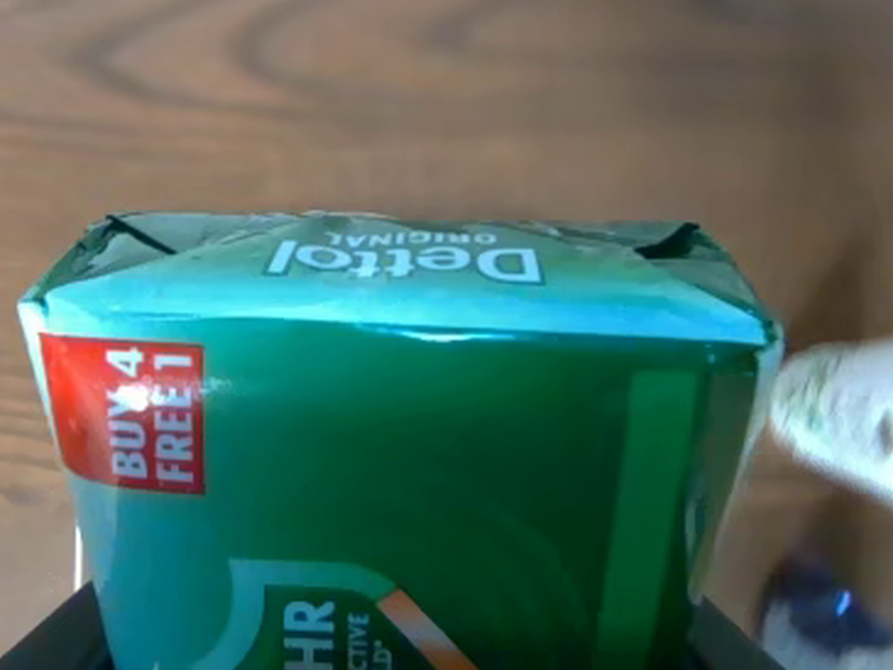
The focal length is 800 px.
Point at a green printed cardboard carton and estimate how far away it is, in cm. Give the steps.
Location: (404, 421)
Edges: (69, 481), (732, 481)
Size in pixels = 732 - 69 = 663 px
Real size ≈ 4.9 cm
Distance from the camera = focal length * real size / size in pixels = 800 * 4.9 / 663 = 5.9 cm
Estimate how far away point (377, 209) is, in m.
0.41
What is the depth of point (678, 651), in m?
0.06
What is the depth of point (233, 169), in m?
0.43
